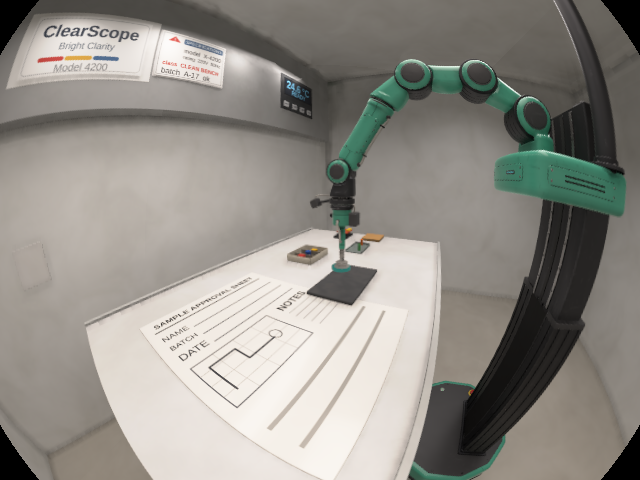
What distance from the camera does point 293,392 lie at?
36.5cm

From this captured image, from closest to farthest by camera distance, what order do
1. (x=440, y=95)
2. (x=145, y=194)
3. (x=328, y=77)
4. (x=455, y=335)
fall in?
(x=145, y=194) → (x=455, y=335) → (x=440, y=95) → (x=328, y=77)

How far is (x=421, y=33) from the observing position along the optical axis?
1.059 meters

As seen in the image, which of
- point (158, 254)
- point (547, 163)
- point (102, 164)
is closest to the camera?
point (547, 163)

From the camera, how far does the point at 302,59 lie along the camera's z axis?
1653 millimetres

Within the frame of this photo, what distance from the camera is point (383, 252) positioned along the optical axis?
1169 mm

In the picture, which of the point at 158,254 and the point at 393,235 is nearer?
the point at 158,254

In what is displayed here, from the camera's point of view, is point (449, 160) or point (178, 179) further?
point (449, 160)

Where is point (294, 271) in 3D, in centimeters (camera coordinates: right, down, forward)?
(-11.1, 13.7, 95.6)

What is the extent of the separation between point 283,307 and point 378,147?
2.078m

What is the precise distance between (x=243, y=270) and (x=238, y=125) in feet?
3.460

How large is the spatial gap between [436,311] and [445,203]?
1.787 m

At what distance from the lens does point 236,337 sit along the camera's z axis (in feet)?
1.715

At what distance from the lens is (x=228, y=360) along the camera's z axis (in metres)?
0.438

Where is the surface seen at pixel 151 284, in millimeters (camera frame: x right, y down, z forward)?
(-929, 245, 967)

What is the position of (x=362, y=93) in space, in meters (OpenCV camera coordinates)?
(0.476, -1.641, 2.093)

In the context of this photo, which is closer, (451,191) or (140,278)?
(140,278)

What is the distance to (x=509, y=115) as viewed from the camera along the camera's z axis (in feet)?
1.072

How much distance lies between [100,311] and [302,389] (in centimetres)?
110.8

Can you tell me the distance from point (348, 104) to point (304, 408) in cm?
266.6

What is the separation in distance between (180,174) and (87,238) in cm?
63.5

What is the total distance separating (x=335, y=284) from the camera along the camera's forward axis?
796 millimetres

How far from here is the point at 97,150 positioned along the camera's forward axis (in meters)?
0.602
